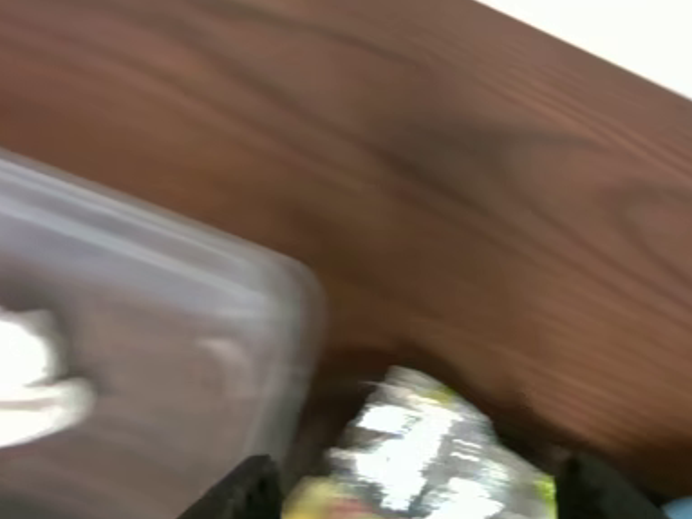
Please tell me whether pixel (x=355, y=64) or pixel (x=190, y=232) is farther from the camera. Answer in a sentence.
Measured from the camera, the farther of pixel (x=355, y=64) and pixel (x=190, y=232) is pixel (x=355, y=64).

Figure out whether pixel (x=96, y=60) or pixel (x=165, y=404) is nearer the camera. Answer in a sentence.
Comparing pixel (x=165, y=404) with pixel (x=96, y=60), the nearer to the camera is pixel (x=165, y=404).

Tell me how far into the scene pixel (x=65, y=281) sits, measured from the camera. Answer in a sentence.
As far as I can tell, pixel (x=65, y=281) is 28.4cm from the camera.

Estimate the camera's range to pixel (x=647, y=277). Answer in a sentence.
Seen from the camera, pixel (x=647, y=277) lies at a depth of 32.4cm.

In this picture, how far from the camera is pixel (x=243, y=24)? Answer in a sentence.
The distance from the camera to pixel (x=243, y=24) is 34.7cm.

